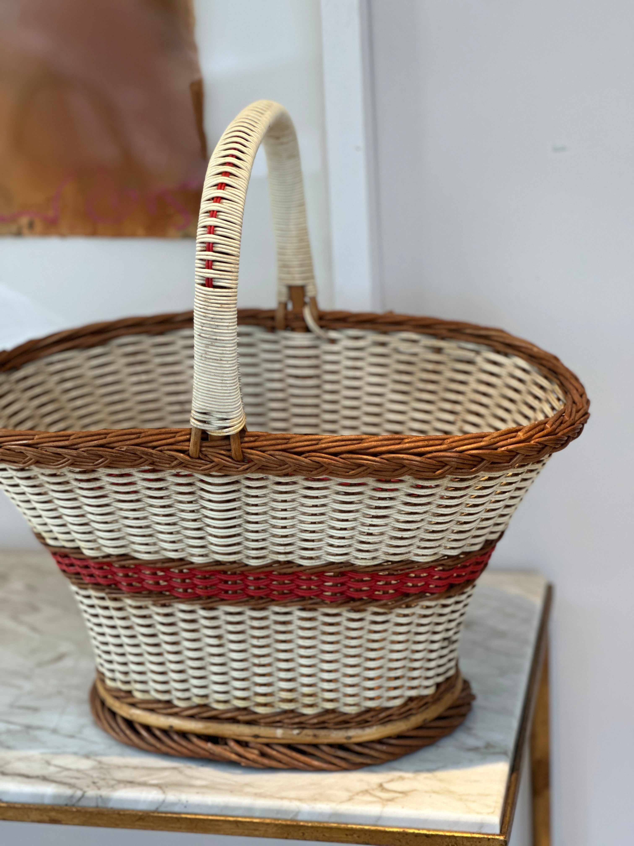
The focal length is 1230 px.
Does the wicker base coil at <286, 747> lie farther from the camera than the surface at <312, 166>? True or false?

false

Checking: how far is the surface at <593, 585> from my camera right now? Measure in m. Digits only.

1.070

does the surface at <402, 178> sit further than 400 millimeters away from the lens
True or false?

true

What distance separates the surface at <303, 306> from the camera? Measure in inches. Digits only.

38.3

